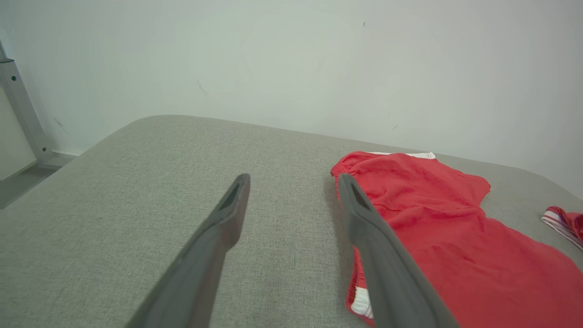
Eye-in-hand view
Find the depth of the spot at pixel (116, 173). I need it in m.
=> approx. 0.286 meters
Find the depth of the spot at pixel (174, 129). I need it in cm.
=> approx. 41.0 centimeters
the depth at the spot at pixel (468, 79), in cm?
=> approx. 59.4 centimeters
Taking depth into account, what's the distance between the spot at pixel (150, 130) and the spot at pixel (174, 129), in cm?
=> approx. 4.2 centimeters
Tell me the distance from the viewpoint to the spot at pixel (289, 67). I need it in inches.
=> approx. 23.0 inches
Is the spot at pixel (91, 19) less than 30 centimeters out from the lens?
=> no
